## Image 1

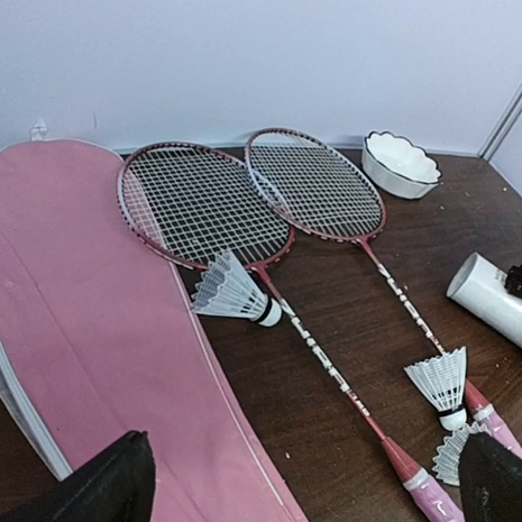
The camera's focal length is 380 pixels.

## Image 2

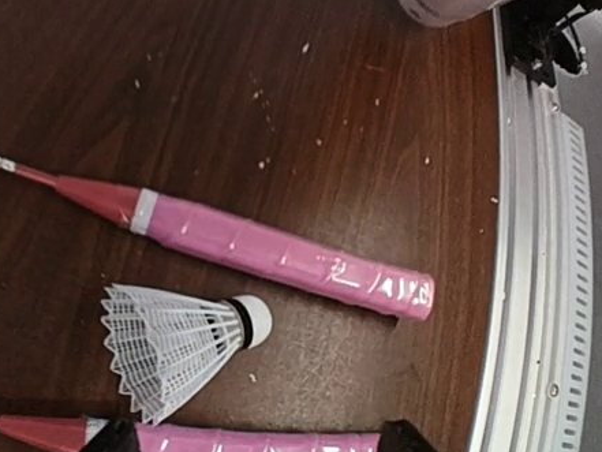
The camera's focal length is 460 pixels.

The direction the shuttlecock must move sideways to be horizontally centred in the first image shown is left.
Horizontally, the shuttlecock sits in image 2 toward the left.
